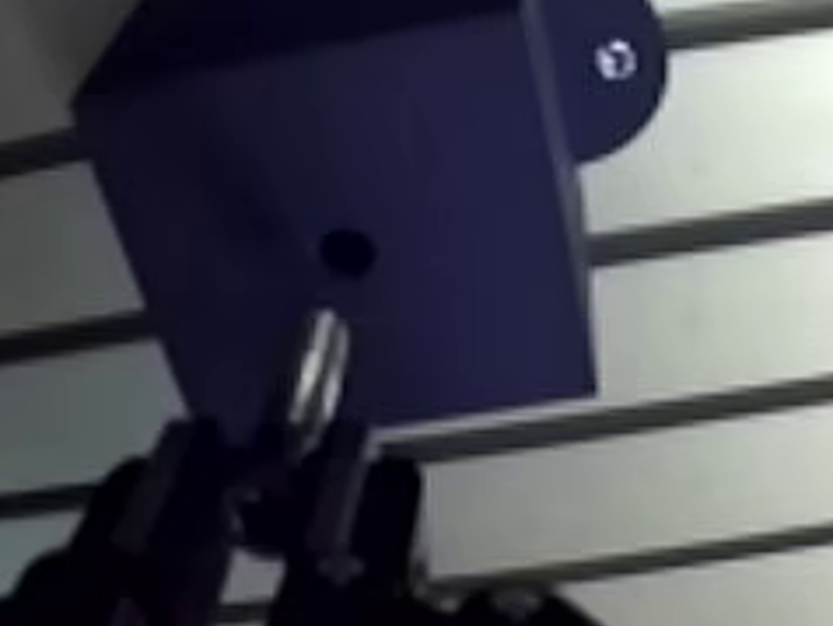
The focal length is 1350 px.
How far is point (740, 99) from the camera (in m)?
0.28
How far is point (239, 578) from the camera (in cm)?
36.3
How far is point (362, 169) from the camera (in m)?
0.21
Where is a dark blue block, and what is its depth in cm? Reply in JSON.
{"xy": [316, 106], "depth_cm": 20.7}
